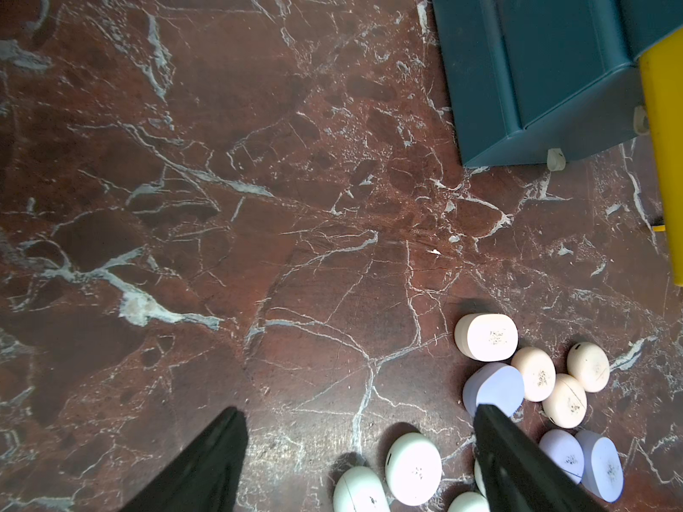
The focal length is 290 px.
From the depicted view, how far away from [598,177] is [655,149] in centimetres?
26.8

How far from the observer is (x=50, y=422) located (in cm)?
19.5

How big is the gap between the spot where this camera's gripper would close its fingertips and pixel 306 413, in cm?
15.9

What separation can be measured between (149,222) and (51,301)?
0.07 metres

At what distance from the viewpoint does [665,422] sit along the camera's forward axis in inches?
13.55

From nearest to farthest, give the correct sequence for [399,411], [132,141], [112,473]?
[112,473] < [132,141] < [399,411]

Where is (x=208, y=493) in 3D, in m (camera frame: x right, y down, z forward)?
(-0.035, 0.059, 0.078)

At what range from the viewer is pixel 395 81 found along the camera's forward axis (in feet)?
0.96

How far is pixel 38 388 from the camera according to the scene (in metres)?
0.20

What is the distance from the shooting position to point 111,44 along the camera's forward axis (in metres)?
0.23

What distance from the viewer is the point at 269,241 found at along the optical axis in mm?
242

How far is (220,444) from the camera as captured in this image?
80 mm

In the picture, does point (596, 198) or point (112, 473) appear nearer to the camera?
point (112, 473)

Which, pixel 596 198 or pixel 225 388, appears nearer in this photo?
pixel 225 388

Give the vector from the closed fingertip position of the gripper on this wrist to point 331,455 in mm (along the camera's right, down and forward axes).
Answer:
(-13, 102, 141)

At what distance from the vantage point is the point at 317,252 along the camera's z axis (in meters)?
0.25

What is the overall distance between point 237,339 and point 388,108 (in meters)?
0.24

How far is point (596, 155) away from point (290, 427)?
48.1 cm

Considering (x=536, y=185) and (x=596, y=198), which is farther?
(x=596, y=198)

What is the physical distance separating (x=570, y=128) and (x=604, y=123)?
0.03 meters

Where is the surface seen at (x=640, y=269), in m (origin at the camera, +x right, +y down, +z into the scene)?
(0.407, 0.017, 0.363)

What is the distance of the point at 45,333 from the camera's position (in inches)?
7.87

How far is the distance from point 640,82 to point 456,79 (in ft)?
0.50

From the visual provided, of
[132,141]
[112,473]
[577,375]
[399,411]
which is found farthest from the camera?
[577,375]

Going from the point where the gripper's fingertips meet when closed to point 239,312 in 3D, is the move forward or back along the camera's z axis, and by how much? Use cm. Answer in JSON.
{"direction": "forward", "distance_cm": 13.5}

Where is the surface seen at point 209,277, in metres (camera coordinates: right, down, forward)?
(-0.101, 0.016, 0.228)

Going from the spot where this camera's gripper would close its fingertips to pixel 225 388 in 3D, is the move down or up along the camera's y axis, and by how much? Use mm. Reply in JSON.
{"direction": "down", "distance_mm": 43}
